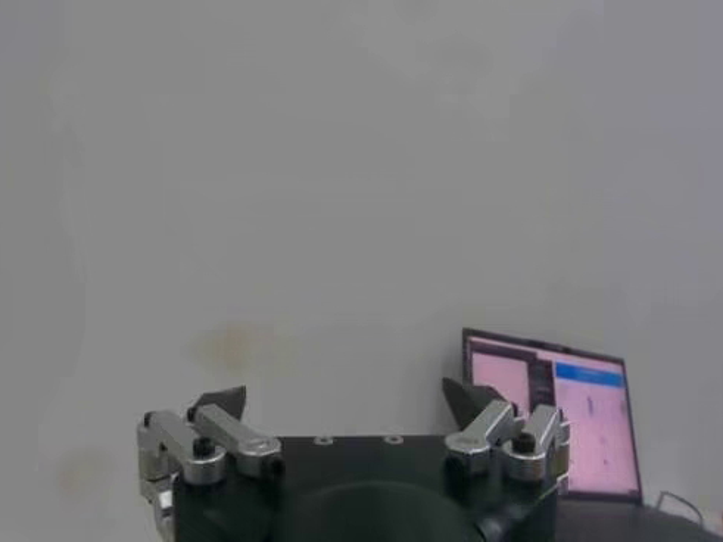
### Could you work out the distance between the laptop at pixel (598, 427) and point (658, 323), in cm? Roughly is fine.
31

### Can you tell how far the laptop at pixel (598, 427) is from the camera, in cm? Roughly is fine.
87

### how much farther is point (658, 323) compared to point (311, 58)
[cm] Roughly is fine.
25

